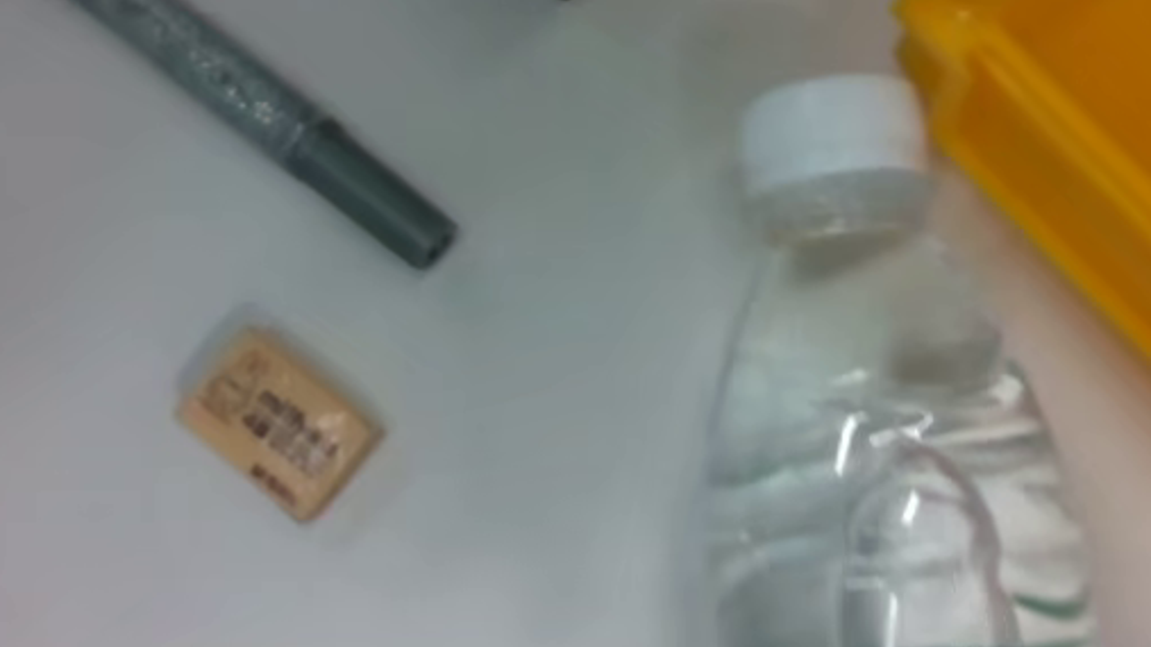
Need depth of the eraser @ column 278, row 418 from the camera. I'd say 254 millimeters.
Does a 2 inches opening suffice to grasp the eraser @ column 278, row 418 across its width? yes
